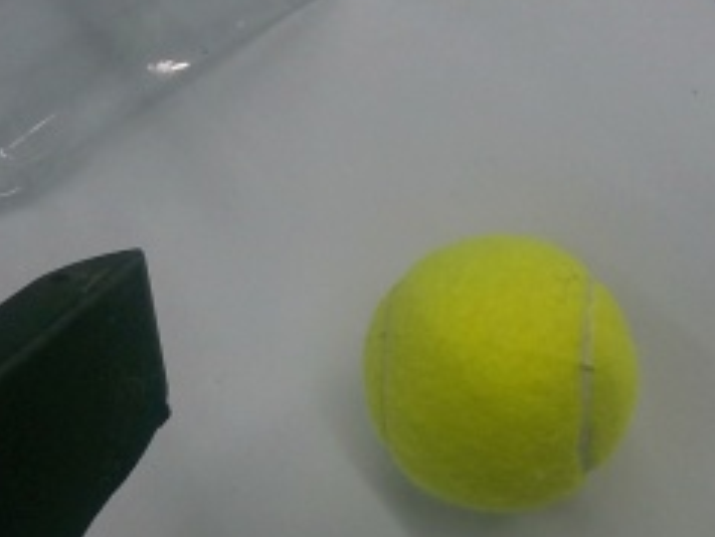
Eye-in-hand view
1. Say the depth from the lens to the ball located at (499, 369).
roughly 13.4 centimetres
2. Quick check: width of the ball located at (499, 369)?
roughly 6.1 centimetres
